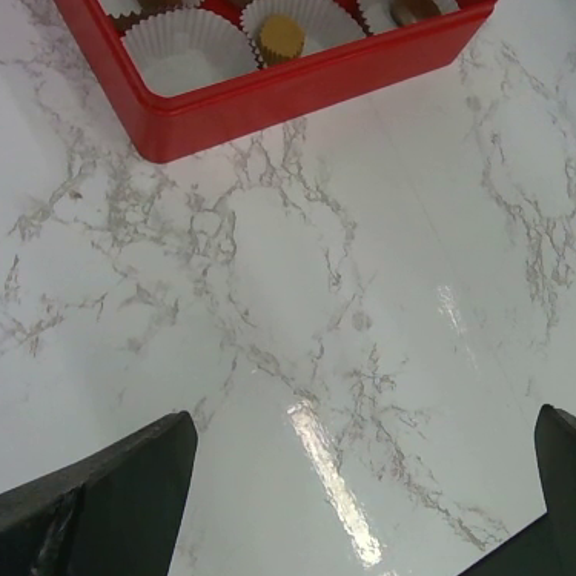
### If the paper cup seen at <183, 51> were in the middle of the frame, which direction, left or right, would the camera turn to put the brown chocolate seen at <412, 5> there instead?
right

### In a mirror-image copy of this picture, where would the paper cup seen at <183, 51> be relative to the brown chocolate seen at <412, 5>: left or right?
right

